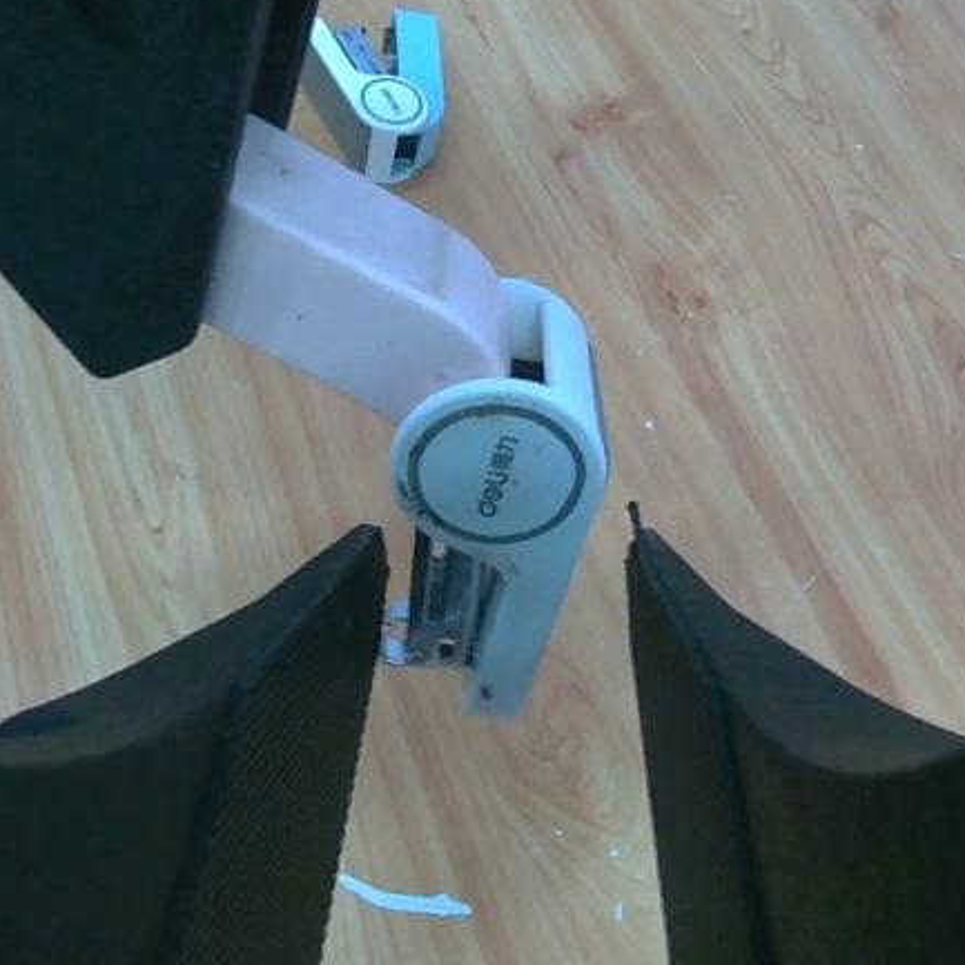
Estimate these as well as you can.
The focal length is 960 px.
Compared with the fingertips, the white fleck at [408, 903] sits off to the side by 2.7 centimetres left.
Looking down the gripper's axis, the fingertips are behind the stapler at [375, 90] by 21.4 centimetres.
The lateral move that lines the hand up with the stapler at [375, 90] is 5.1 centimetres left.
